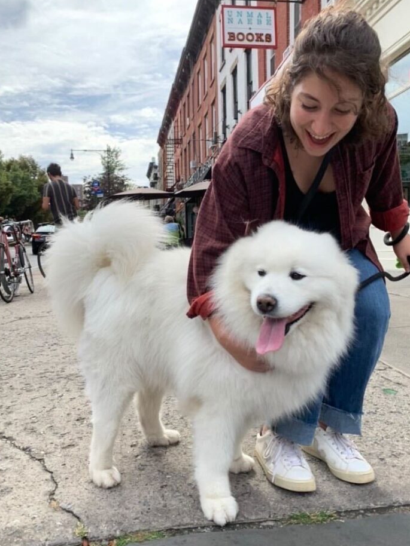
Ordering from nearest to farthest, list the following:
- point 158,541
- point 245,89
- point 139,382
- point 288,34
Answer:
point 158,541, point 139,382, point 288,34, point 245,89

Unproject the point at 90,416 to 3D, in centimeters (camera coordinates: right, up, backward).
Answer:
(-63, -79, -254)

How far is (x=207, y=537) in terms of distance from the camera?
156 cm

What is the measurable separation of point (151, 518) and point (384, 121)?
1.71 m

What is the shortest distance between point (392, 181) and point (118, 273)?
1282 millimetres

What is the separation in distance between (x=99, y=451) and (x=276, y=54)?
48.8 ft

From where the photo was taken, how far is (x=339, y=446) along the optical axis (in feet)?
6.66

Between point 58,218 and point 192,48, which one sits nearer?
point 58,218

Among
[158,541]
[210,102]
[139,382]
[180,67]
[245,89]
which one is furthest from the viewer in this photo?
[180,67]

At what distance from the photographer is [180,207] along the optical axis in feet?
115

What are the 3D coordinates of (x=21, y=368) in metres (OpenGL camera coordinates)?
(-1.37, -0.71, -3.45)

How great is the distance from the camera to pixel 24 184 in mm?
54388

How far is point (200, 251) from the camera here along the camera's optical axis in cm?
180

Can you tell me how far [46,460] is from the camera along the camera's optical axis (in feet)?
6.74

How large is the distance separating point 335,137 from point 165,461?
156cm

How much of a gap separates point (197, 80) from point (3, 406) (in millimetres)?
28473

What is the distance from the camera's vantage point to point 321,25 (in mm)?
1611

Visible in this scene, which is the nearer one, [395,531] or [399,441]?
[395,531]

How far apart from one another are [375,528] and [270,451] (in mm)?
532

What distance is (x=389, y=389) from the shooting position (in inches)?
113

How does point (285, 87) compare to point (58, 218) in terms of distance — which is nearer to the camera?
point (285, 87)

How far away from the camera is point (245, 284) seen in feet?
5.45

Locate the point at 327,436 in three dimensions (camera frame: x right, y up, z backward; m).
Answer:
(0.55, -0.74, -2.12)
